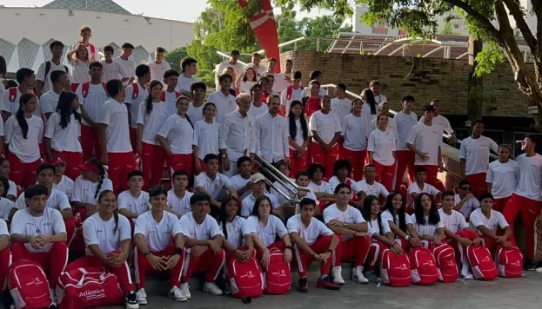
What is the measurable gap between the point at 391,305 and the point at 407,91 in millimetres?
12223

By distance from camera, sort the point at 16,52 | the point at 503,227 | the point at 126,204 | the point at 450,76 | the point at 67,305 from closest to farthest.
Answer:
the point at 67,305, the point at 126,204, the point at 503,227, the point at 450,76, the point at 16,52

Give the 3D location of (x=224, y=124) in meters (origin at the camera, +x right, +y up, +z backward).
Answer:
(-0.67, 0.44, -10.94)

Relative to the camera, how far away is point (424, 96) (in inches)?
798

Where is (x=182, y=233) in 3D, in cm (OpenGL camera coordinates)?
(-101, -90, -859)

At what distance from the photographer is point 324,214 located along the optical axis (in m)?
9.94

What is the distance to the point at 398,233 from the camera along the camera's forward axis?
1022 cm

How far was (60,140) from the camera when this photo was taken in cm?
991

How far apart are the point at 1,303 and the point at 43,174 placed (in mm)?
1581

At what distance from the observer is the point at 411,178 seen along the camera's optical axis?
13209mm

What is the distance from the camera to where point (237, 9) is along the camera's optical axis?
1736 cm

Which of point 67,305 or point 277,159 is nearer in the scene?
point 67,305

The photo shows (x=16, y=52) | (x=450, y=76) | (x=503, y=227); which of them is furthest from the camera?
(x=16, y=52)

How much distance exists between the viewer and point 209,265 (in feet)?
29.0

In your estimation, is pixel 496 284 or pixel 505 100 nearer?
pixel 496 284

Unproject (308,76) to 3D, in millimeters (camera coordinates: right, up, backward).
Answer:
(962, 2002, -19273)

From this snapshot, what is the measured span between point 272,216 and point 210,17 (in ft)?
160

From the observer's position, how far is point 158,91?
1080 cm

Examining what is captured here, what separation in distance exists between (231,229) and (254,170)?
2206 mm

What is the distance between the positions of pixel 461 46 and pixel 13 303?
17329 millimetres

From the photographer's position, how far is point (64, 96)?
990 cm

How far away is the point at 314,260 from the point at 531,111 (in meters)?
6.13

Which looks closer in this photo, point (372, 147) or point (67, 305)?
point (67, 305)
